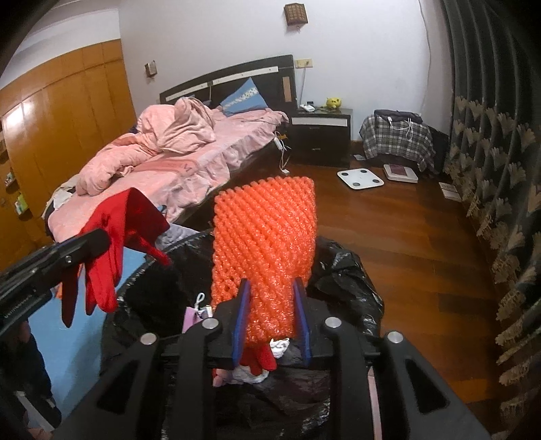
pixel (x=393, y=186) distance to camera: 1.35m
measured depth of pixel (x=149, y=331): 0.24m
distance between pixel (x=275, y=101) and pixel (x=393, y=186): 1.36m
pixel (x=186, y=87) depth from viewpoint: 2.02m
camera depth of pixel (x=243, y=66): 1.65m
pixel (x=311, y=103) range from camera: 1.69m
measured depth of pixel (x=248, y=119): 1.53m
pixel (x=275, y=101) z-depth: 1.77m
